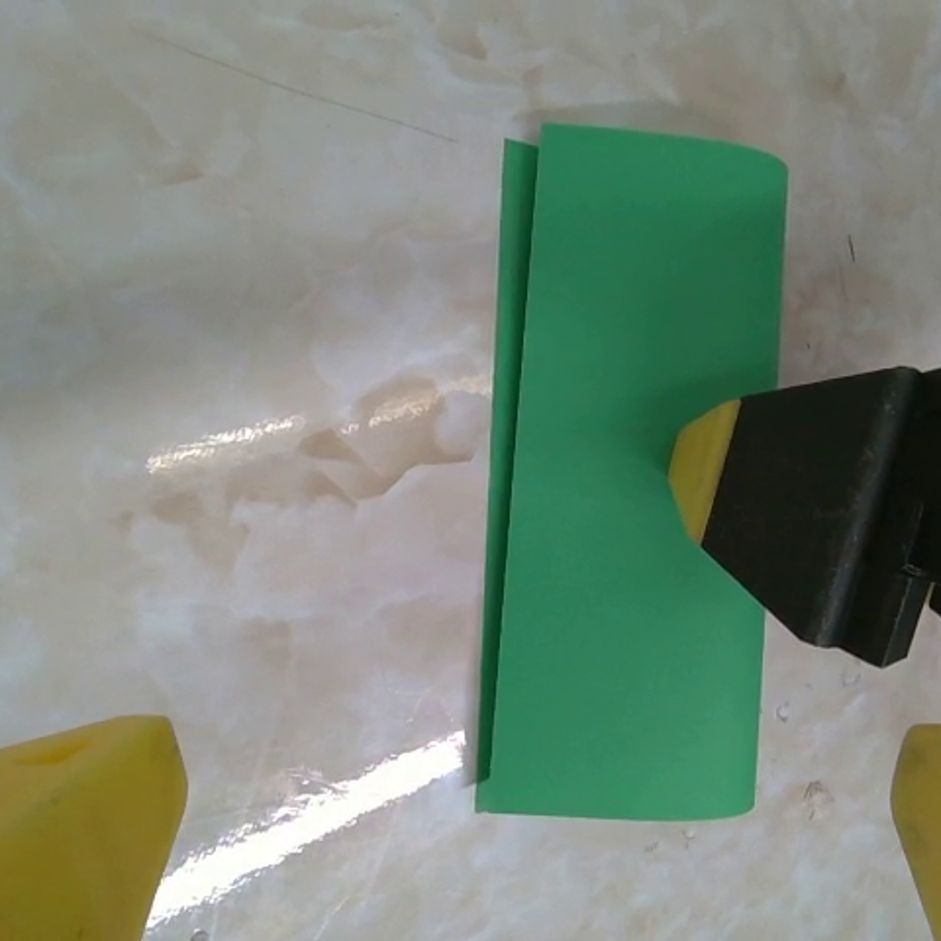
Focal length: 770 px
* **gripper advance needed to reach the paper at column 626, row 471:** 13.5 cm
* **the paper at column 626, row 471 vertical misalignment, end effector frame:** 2.6 cm down
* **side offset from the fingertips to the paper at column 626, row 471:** 2.5 cm to the right
